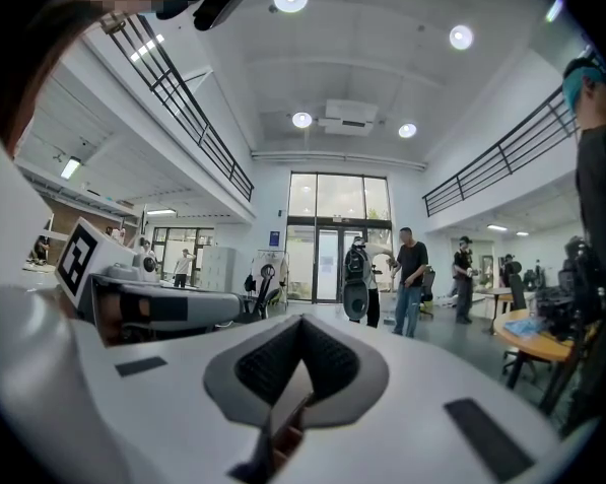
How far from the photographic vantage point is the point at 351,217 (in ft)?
14.809

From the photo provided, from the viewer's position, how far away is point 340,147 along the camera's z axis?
14.402ft

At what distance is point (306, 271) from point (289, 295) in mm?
812

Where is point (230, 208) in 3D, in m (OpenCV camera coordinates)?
(-1.592, -0.733, 3.161)

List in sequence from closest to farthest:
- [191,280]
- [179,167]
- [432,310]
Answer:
[179,167] → [432,310] → [191,280]

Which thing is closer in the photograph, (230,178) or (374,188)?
(230,178)

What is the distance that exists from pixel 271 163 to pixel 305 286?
12.995 ft

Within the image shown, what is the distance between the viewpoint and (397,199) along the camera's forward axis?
436.9 cm

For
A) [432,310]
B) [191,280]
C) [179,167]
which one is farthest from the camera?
[191,280]

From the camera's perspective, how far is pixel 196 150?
178.7 centimetres

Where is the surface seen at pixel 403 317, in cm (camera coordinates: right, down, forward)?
(154.6, 117.3, 200.0)

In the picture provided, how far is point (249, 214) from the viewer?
13.338ft

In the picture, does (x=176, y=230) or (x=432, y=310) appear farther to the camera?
(x=176, y=230)

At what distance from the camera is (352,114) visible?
3158mm

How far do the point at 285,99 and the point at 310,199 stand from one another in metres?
2.952

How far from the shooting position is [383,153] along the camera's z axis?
436.3 cm

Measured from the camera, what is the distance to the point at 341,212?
14.856 feet

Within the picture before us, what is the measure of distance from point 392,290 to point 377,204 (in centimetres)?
272.8

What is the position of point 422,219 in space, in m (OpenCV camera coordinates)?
(3.851, -0.693, 4.170)

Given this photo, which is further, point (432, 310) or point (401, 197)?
point (401, 197)

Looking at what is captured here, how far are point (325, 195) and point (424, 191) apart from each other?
11.435 ft

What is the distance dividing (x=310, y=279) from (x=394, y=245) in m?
2.748

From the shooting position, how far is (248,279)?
3.698 meters
